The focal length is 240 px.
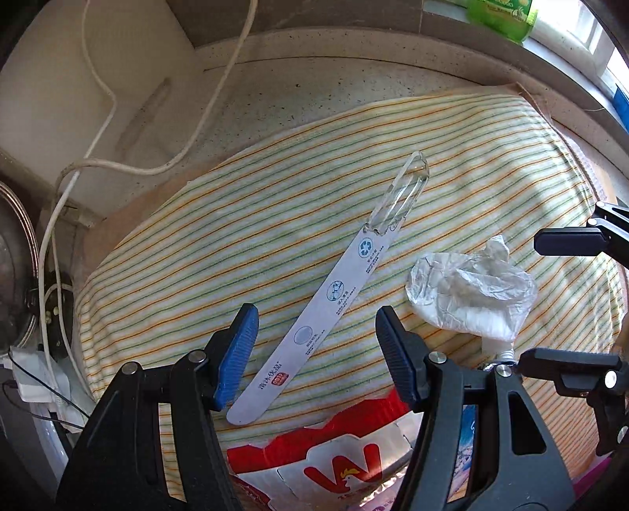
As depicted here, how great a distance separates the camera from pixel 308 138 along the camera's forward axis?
179 mm

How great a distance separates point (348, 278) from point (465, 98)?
0.731 feet

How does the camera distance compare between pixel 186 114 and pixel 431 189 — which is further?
pixel 186 114

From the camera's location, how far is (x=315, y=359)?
5.30 inches

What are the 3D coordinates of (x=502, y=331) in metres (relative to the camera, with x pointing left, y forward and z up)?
(-0.103, 0.099, -0.045)

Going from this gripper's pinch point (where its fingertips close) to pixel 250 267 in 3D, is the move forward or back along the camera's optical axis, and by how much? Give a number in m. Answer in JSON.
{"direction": "forward", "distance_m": 0.025}

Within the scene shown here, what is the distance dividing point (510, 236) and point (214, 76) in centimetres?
39.5

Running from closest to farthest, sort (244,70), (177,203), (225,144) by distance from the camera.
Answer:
1. (177,203)
2. (225,144)
3. (244,70)

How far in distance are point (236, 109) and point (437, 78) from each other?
0.798 ft

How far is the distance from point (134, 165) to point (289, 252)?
0.748ft

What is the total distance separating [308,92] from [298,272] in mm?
198

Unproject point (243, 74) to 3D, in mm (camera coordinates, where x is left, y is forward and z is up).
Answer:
(96, 252, 233)

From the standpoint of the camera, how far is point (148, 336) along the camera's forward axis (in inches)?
5.86

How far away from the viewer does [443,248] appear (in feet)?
0.469

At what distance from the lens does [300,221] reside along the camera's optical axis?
0.527 feet

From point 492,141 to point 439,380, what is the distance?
0.202 meters

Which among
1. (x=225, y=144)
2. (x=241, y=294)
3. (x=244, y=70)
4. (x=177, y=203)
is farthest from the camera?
(x=244, y=70)

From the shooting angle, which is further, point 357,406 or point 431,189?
point 431,189

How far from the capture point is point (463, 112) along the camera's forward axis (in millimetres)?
172

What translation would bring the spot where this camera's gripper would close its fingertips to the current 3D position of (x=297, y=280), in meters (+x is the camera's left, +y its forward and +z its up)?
(0.011, 0.019, 0.015)

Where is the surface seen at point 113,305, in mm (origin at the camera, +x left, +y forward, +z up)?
(181, 158, -50)

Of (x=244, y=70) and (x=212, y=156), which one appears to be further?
(x=244, y=70)

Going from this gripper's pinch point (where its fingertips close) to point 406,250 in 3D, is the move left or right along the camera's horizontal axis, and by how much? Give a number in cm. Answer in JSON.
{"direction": "right", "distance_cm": 5.7}

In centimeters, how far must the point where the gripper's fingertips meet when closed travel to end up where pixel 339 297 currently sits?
1.6

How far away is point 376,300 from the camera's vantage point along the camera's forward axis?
0.140 metres

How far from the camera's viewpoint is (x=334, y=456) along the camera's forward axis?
0.090 m

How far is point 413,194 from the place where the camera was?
15.5 cm
